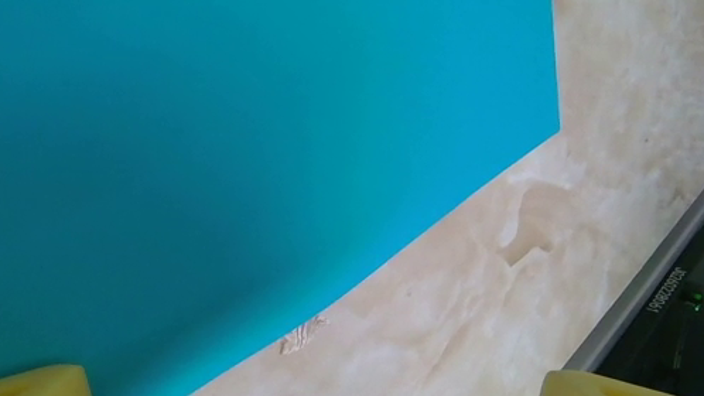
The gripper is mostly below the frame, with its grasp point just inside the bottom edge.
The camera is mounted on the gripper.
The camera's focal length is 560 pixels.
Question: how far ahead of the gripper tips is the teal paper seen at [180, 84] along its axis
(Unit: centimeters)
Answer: 2.9

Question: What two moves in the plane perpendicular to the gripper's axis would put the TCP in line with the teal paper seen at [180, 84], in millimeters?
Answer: left: 24 and up: 45

